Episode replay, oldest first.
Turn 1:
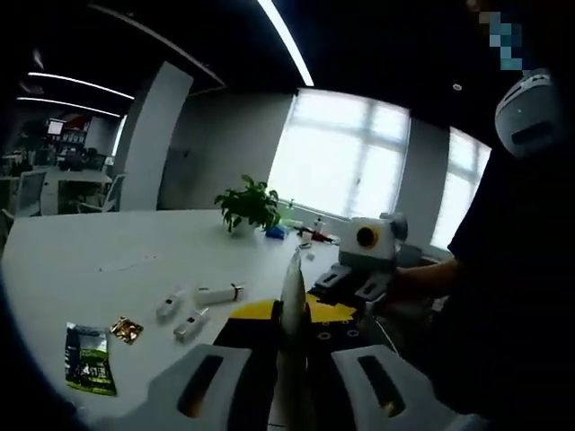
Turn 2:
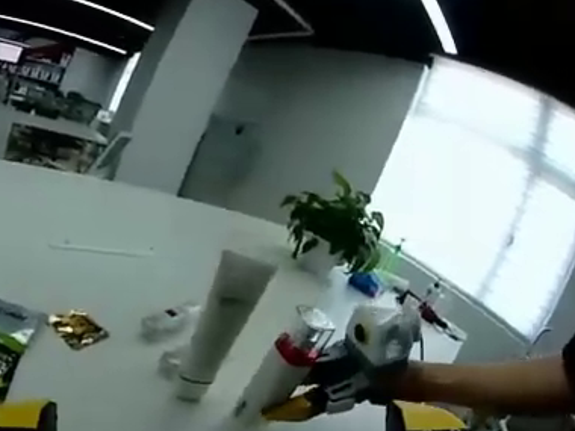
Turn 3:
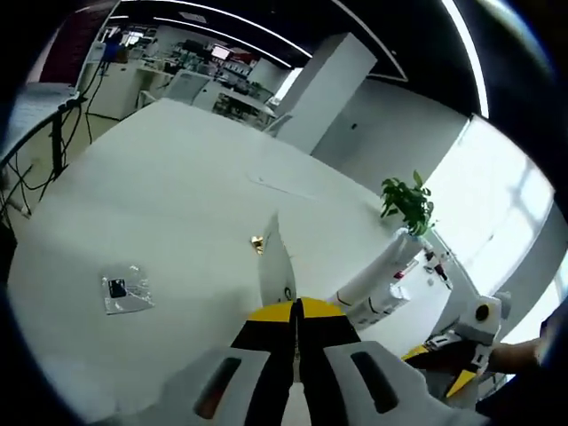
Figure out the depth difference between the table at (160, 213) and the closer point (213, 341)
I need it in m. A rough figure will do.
0.1 m

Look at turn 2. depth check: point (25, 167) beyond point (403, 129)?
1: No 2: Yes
1

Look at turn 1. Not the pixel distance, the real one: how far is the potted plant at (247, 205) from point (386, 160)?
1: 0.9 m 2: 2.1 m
2

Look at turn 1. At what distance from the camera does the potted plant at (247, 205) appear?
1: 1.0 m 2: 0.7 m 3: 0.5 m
1

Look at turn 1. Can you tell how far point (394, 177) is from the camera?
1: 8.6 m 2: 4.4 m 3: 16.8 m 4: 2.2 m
4

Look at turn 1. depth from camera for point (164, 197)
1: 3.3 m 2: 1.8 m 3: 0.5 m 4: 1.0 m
1

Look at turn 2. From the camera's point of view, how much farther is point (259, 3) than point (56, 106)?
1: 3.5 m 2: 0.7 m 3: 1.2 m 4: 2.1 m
2

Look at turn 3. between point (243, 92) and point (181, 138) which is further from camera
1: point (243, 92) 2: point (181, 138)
1

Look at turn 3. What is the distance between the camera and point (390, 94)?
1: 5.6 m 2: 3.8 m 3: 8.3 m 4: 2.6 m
4

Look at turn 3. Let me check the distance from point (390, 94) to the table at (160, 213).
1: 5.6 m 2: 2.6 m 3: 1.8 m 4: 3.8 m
4

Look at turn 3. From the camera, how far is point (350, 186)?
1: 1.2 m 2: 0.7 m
1

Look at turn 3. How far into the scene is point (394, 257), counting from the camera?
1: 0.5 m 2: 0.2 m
2

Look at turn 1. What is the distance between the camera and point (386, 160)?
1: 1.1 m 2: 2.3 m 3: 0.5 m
2

